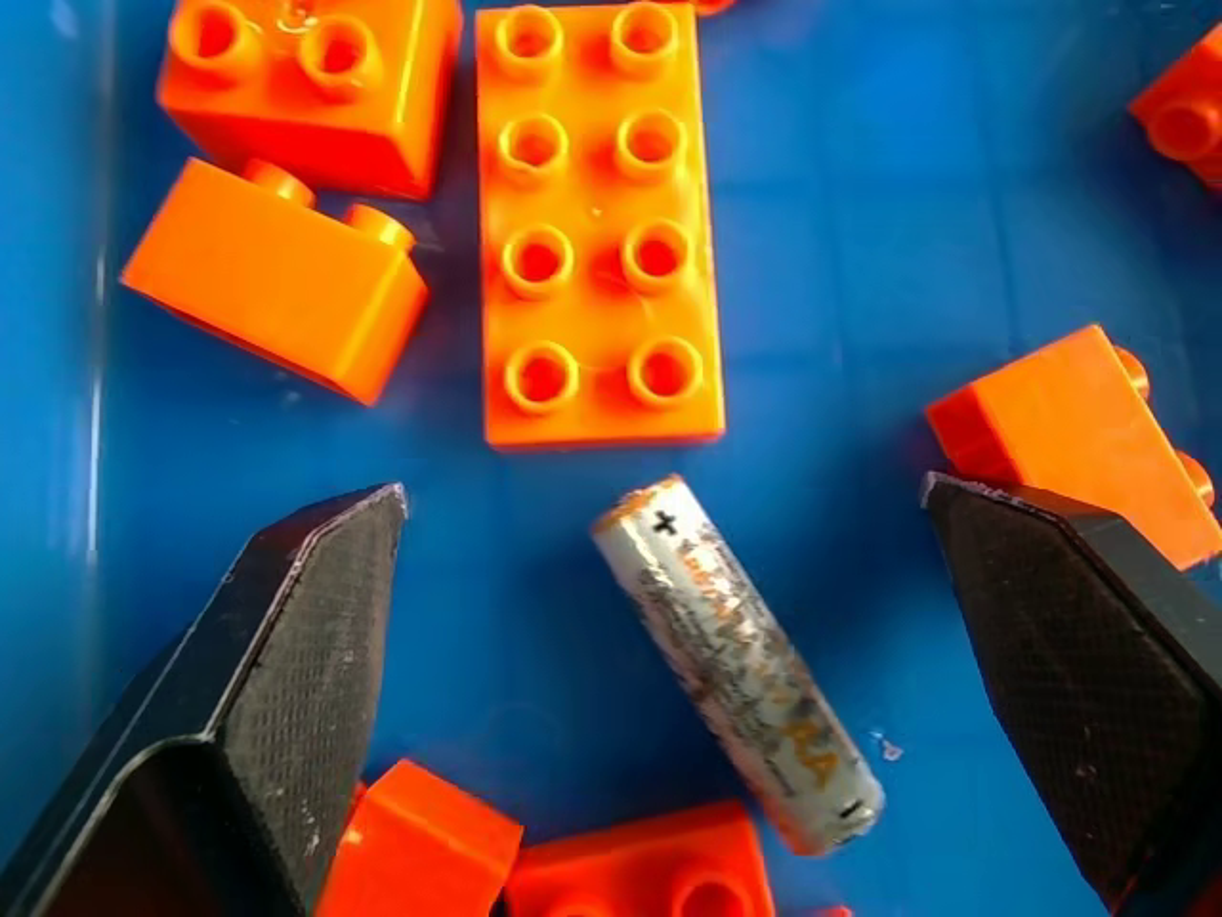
the thin grey-silver metal battery maximum length (m) = 0.05
camera-to-small orange brick distance (m) = 0.09
the flat eight-stud orange plate depth estimate (m) = 0.09
the thin grey-silver metal battery distance to camera (m) = 0.09
